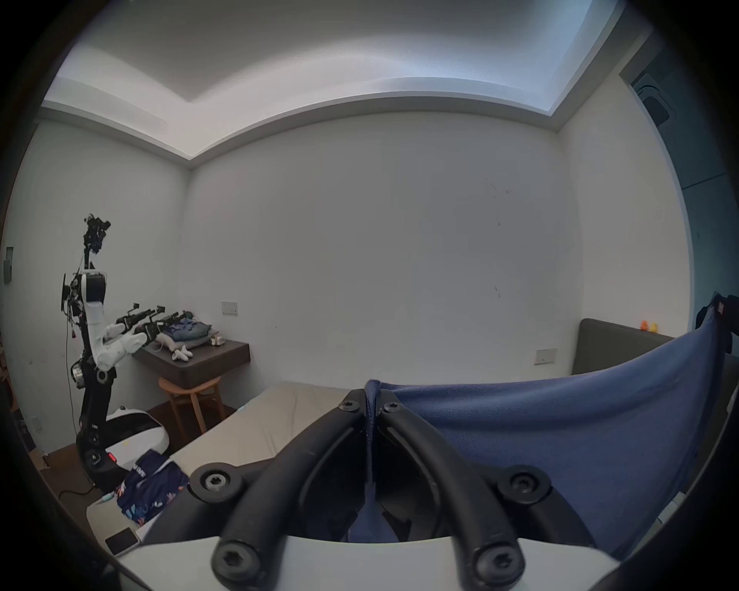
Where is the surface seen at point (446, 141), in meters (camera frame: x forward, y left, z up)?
(1.085, -0.471, 0.958)

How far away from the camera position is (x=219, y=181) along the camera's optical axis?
1.391 meters

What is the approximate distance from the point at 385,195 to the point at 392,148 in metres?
0.334

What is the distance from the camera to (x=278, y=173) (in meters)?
1.284

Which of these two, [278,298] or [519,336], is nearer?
[519,336]

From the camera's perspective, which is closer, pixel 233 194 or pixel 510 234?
pixel 510 234

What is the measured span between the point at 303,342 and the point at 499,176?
1.584m

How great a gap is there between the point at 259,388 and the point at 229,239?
1.128 m

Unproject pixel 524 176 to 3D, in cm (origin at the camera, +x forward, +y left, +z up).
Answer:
(100.7, -95.9, 74.7)

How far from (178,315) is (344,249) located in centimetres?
170.0

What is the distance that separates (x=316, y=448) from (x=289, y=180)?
1.558 m

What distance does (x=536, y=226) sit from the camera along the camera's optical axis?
101.6 cm

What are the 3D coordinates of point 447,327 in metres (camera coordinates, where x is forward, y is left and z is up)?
(1.151, -0.428, -0.169)

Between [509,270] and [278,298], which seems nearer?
[509,270]

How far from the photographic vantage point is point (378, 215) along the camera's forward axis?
3.892ft

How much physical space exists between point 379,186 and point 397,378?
1126 millimetres

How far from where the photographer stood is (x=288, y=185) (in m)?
1.274

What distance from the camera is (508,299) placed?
107.9 centimetres

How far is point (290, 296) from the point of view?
4.298 feet

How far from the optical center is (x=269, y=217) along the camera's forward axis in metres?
1.309

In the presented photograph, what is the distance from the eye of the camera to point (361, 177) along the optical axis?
46.85 inches
